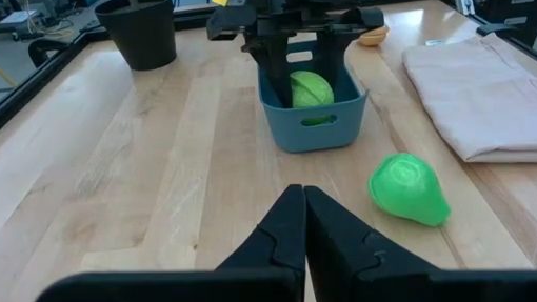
Prompt: Should the jaws be shifted right to match up with the beige cloth at column 502, row 120?
[A] No [B] Yes
Response: B

Prompt: Along the direction of approach, how far does the beige cloth at column 502, row 120 lie ahead of the tips?
[A] 93.6 centimeters [B] 22.2 centimeters [C] 45.6 centimeters [D] 192.3 centimeters
Response: B

